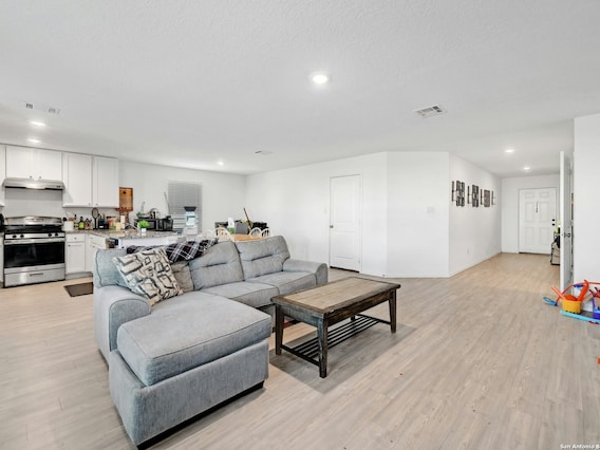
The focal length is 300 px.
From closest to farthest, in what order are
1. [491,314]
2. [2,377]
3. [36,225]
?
[2,377]
[491,314]
[36,225]

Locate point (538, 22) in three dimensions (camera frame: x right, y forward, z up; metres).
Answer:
(1.50, 1.81, 1.27)

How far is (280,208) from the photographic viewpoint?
7.92m

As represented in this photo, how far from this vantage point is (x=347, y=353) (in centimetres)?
260

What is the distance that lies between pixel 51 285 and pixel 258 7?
5654 millimetres

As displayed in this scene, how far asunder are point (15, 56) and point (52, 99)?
0.93m

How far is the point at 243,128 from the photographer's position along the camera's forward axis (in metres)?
4.19

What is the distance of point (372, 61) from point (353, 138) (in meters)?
2.34

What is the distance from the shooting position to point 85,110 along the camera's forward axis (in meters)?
3.52

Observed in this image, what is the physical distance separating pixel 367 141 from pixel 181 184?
4993mm

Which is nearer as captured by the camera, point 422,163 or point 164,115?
point 164,115

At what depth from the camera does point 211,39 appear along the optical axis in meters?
2.09

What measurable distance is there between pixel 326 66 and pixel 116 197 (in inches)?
221

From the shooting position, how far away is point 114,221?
21.0ft

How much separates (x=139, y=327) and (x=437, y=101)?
336cm

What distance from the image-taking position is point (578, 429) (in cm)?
163

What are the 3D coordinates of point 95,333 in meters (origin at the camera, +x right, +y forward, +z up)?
(-1.83, 2.76, -0.97)

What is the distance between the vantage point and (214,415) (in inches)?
72.6

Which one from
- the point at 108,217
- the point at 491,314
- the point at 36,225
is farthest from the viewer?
the point at 108,217

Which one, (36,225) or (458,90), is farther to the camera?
(36,225)

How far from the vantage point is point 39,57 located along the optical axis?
2397mm

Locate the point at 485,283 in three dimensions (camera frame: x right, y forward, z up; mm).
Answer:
(3233, 5052, -1021)
